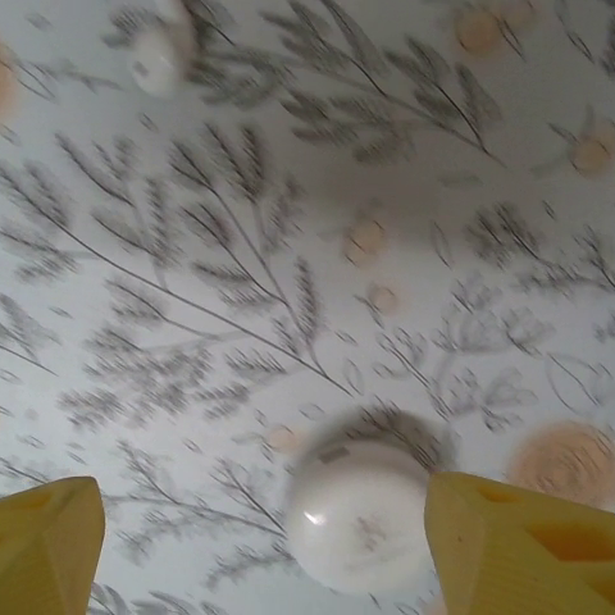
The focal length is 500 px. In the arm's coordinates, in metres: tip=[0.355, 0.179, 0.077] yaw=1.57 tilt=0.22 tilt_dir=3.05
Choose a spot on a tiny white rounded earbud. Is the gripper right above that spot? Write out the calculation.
Tiny white rounded earbud: pixel (162, 58)
Going straight down, the gripper lands at: (257, 377)
Offset right in the image: about -0.023 m
Offset up in the image: about 0.089 m
Image right, in the arm's axes = (cos(yaw), sin(yaw)) = (cos(1.57), sin(1.57)) = (0.001, 1.000)
Image up, in the arm's axes = (-sin(yaw), cos(yaw)) = (-1.000, 0.001)
Move = offset right * image right + offset up * image up = -0.023 * (0.001, 1.000) + 0.089 * (-1.000, 0.001) = (-0.089, -0.023) m
New position = tip + move = (0.355, 0.179) + (-0.089, -0.023) = (0.266, 0.156) m
Length of the move = sqrt((-0.089)^2 + (-0.023)^2) = 0.092 m
Lined up (within 0.02 m)? 0.092 >= 0.02, so no
